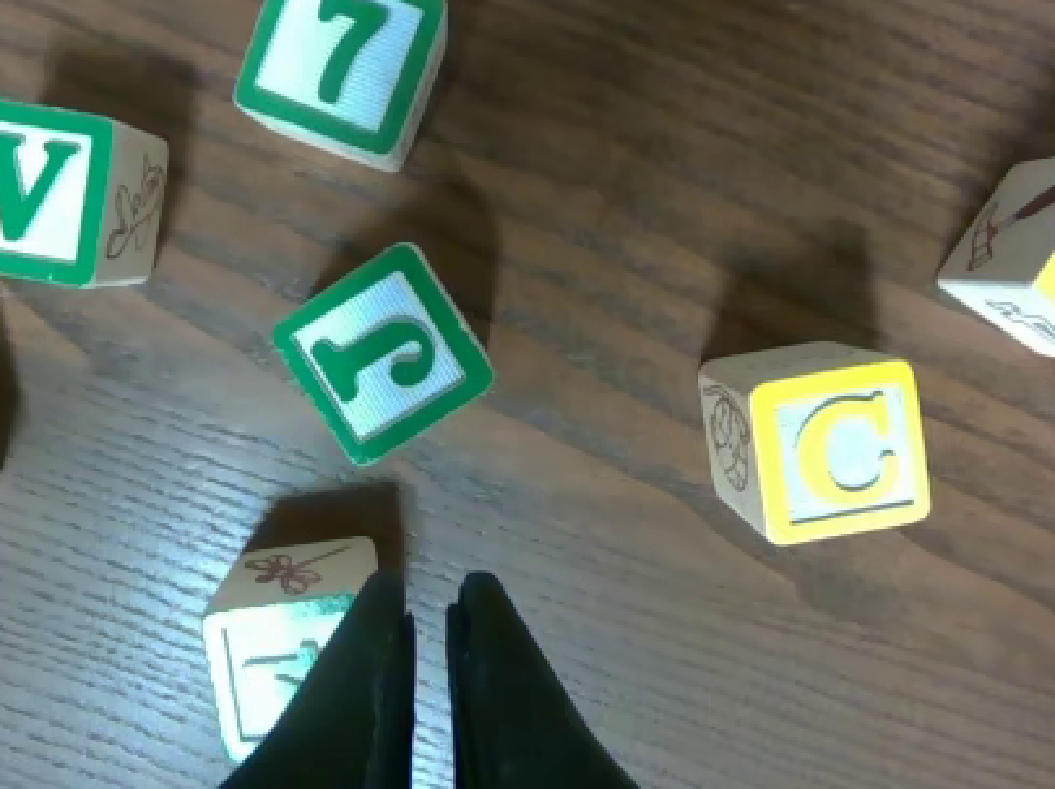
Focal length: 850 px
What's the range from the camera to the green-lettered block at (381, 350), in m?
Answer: About 0.149 m
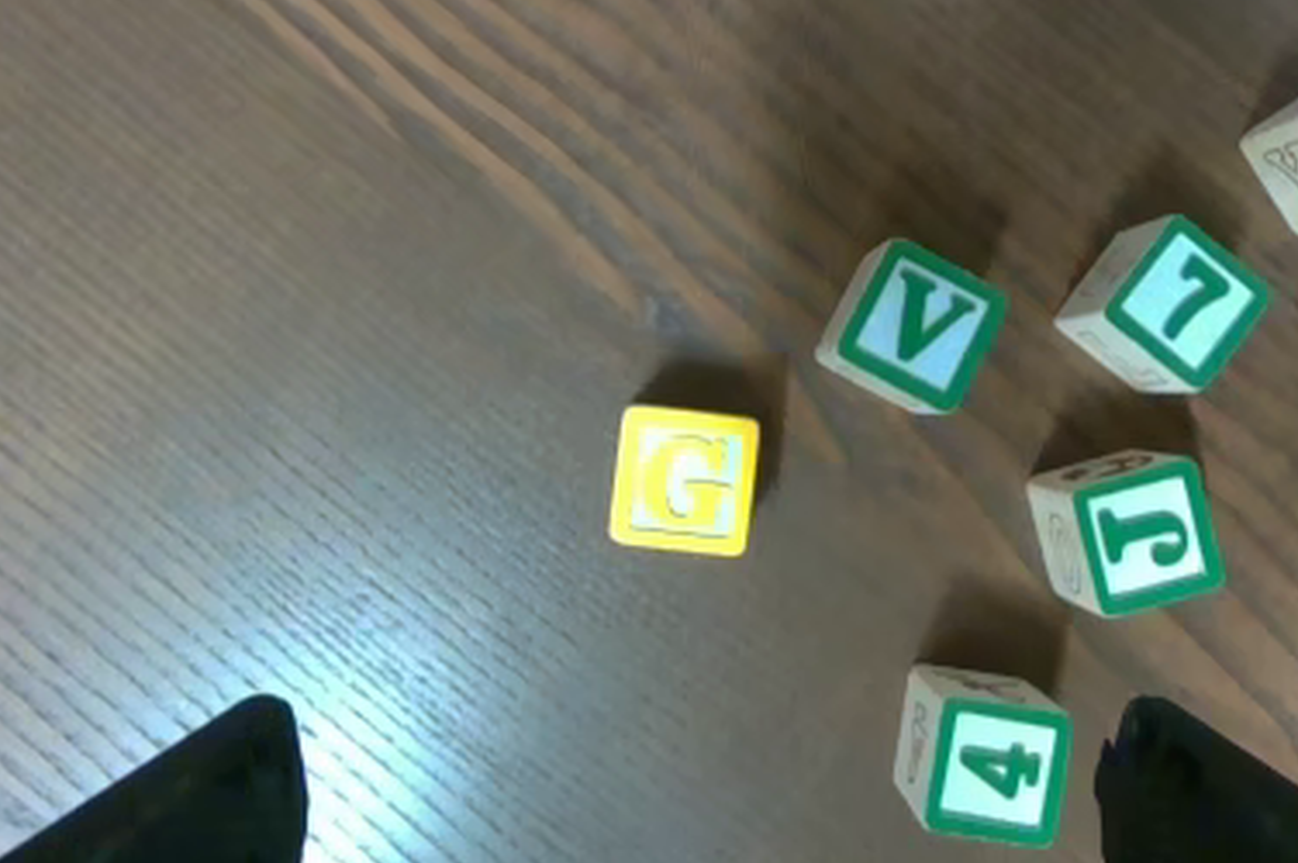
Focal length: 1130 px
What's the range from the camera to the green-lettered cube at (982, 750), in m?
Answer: About 0.247 m
